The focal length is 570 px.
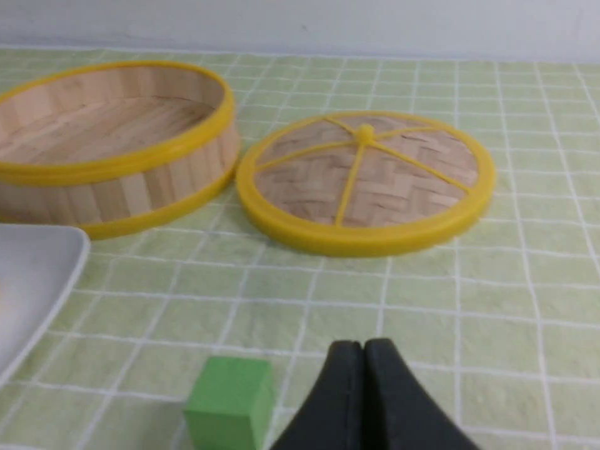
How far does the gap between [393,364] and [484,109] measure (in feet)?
1.88

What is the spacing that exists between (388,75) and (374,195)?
32.7 centimetres

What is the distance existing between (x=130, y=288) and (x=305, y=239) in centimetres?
13.0

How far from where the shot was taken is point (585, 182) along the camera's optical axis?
1.587 ft

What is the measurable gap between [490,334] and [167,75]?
16.67 inches

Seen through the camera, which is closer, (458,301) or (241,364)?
(241,364)

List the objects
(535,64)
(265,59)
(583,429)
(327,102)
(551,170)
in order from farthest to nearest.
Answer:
(265,59)
(535,64)
(327,102)
(551,170)
(583,429)

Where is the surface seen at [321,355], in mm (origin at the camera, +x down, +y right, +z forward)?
(80, 13, 344)

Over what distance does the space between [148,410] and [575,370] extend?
24.5 cm

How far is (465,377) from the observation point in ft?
1.05

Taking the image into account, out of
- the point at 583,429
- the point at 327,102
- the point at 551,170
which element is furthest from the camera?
the point at 327,102

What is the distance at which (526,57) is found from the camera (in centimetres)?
73.2

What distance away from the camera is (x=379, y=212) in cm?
43.4

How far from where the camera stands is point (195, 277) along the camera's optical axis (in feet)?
1.36

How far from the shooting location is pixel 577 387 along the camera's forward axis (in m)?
0.31

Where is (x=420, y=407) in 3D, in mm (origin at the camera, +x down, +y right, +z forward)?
(28, 18, 85)

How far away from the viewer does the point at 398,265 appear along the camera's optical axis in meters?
0.41

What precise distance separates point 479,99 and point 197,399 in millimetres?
498

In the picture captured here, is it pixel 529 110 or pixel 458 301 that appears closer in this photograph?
pixel 458 301

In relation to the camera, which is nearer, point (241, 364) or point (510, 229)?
point (241, 364)

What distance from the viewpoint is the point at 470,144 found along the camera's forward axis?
51.8 cm

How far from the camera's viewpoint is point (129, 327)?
0.38m

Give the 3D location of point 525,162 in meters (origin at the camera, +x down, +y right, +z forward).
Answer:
(-0.059, 0.211, 0.522)
